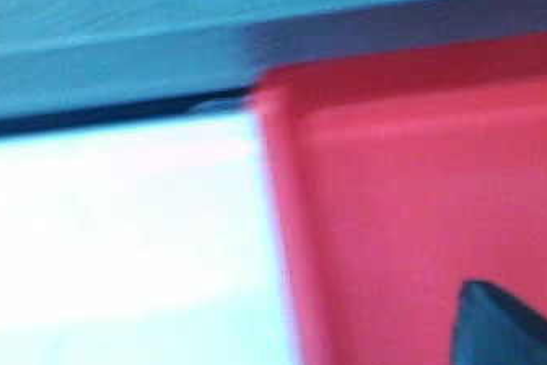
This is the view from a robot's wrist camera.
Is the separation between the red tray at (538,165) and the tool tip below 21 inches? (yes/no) Yes.
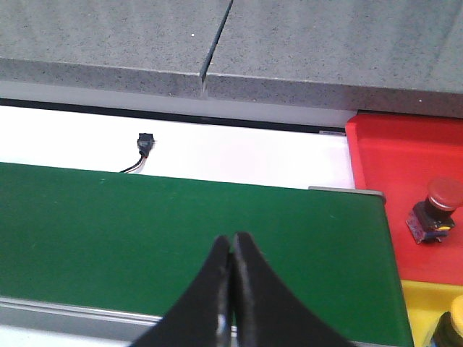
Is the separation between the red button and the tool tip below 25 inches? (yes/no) Yes.
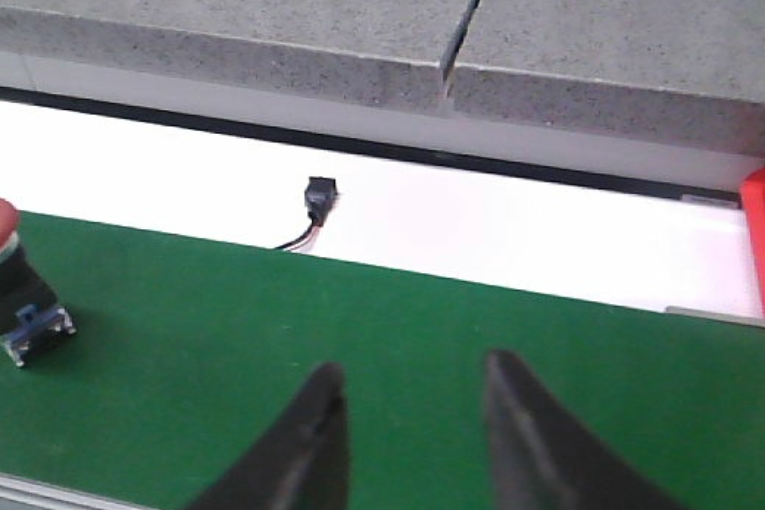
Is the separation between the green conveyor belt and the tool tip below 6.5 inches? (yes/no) No.
